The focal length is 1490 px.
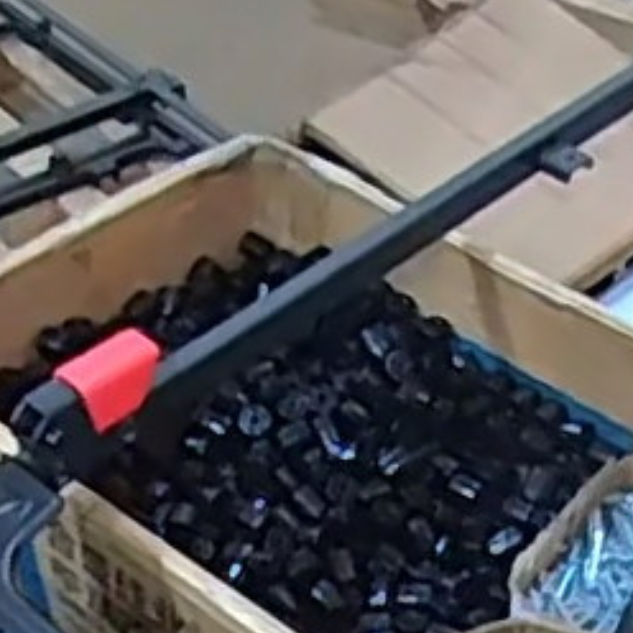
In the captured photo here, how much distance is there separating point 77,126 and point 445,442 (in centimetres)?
174.6

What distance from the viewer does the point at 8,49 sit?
2890 mm

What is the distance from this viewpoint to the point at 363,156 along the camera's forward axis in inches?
47.72

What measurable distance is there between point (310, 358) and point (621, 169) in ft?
1.14

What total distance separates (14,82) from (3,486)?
7.272 feet

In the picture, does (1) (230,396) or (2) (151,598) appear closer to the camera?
(2) (151,598)

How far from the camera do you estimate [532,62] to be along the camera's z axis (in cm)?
132.2

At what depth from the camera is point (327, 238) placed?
1137 millimetres

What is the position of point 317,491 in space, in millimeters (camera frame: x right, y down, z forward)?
(1, 116, 987)

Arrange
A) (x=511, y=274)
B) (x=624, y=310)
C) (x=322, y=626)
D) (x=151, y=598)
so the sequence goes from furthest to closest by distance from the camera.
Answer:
(x=624, y=310)
(x=511, y=274)
(x=322, y=626)
(x=151, y=598)

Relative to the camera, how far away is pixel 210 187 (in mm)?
1146

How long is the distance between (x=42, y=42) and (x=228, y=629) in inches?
89.13

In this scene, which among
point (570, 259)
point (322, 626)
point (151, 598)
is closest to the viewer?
point (151, 598)

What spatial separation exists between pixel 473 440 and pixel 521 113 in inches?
14.77

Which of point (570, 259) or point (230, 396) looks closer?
point (230, 396)

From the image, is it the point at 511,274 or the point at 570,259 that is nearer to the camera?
the point at 511,274

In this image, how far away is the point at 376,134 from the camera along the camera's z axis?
122.8cm

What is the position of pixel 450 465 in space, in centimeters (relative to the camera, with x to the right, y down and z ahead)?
(9.1, 10.1, 100.9)

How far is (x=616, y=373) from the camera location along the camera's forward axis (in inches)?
38.42

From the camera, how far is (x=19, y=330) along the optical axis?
102.4 centimetres

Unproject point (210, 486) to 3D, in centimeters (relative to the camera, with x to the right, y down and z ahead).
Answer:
(-7.0, 11.1, 97.4)

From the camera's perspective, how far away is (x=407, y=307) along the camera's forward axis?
42.95 inches
